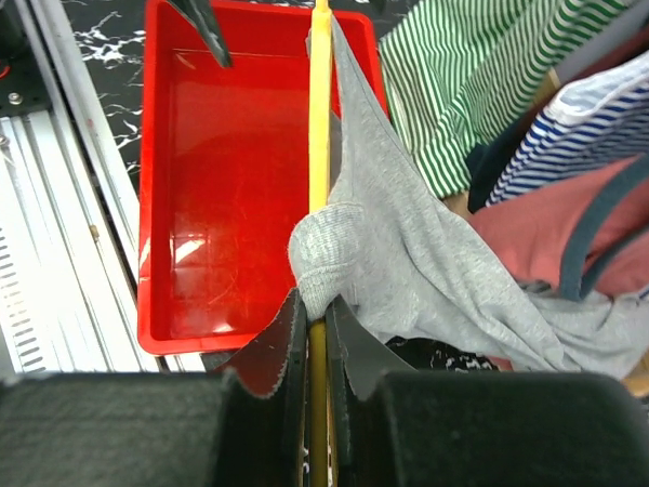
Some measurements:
I need to know which is nearer the camera, point <179, 211> or point <485, 281>.
Answer: point <485, 281>
Tell me how far into the scene point <255, 315> sits, measured from the camera.
Answer: 49.7 cm
What distance separates point <445, 2> from the camera?
Answer: 62.5 cm
